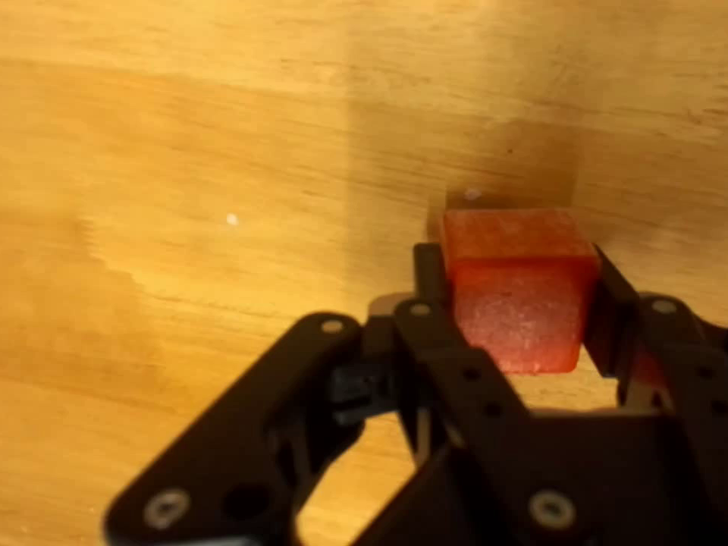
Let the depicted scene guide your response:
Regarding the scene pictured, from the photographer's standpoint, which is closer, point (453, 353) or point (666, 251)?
point (453, 353)

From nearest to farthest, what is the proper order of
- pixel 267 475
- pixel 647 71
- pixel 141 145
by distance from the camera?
pixel 267 475 → pixel 647 71 → pixel 141 145

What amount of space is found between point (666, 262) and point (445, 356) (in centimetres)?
10.2

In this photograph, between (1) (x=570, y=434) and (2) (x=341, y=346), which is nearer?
(1) (x=570, y=434)

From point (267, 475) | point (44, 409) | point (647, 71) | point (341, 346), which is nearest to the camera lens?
point (267, 475)

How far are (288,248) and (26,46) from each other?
0.342 ft

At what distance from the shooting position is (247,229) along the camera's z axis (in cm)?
19.6

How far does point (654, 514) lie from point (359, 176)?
0.130 m

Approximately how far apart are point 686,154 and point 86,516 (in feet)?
1.045

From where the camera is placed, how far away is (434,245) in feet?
0.518

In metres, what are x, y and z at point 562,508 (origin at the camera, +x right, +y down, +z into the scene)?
(0.024, 0.028, 0.065)

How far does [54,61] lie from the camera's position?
0.188m

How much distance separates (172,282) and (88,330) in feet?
0.167

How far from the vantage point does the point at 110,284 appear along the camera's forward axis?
8.81 inches

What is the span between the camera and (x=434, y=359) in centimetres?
9.7

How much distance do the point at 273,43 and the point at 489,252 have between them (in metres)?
0.090

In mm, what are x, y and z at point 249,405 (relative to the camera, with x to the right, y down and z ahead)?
(-19, 22, 96)

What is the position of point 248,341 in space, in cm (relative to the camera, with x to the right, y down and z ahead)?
(-4.4, 2.6, 21.8)

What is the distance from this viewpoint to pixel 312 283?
0.652 feet

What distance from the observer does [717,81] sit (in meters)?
0.138

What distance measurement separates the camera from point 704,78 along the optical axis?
0.456 feet

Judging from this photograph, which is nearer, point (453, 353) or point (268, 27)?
point (453, 353)

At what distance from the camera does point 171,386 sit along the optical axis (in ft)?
0.787
